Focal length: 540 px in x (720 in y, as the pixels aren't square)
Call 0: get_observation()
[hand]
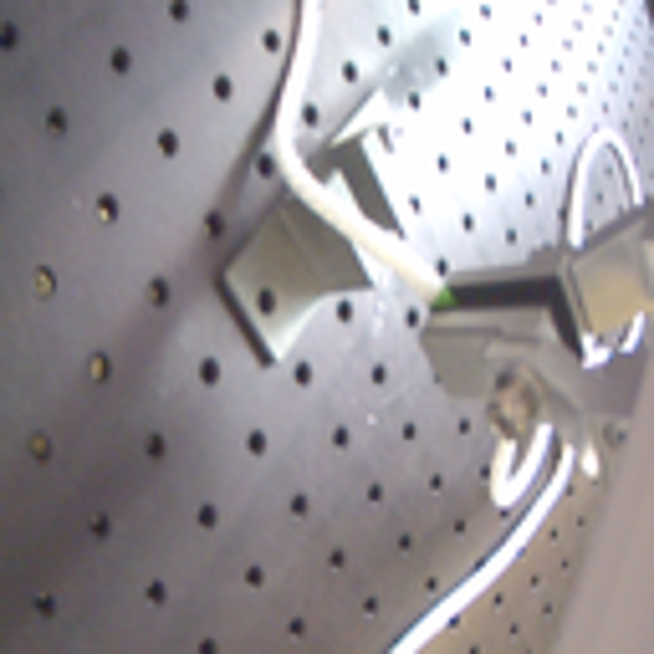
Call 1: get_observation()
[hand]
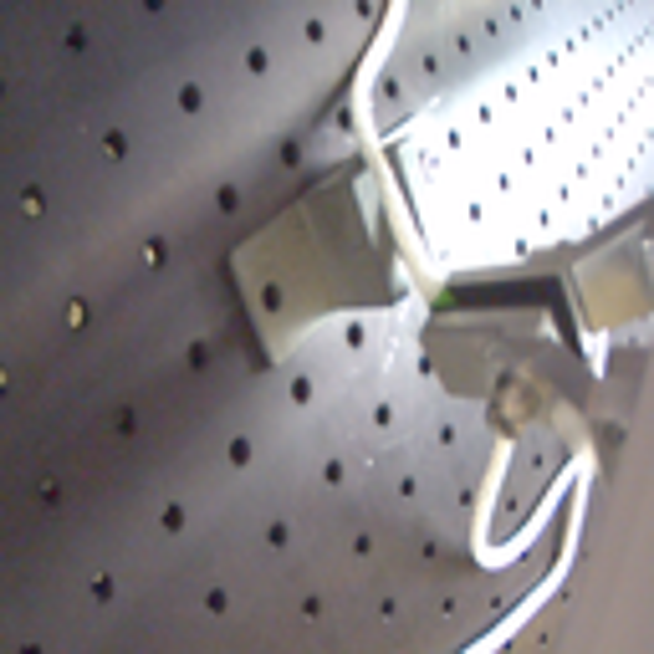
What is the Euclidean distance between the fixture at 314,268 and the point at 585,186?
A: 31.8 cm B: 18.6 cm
B
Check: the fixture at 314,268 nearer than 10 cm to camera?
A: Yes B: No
B
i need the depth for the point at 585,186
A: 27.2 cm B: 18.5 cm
A
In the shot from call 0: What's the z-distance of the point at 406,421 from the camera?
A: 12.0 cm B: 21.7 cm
B
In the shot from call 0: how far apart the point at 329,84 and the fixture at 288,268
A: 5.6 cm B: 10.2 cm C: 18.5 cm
A
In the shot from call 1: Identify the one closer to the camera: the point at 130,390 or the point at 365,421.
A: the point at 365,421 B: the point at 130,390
B
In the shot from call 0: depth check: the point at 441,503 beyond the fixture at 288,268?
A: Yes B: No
A
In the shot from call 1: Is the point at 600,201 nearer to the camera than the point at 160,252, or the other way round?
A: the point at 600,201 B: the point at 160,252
B
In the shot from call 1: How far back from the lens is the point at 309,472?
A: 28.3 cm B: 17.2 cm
B
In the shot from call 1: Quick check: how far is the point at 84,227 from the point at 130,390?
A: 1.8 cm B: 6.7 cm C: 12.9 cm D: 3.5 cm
D
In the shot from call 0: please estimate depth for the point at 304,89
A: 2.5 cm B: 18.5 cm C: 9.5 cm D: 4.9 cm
B
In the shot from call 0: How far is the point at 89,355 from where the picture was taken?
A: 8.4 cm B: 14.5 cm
B
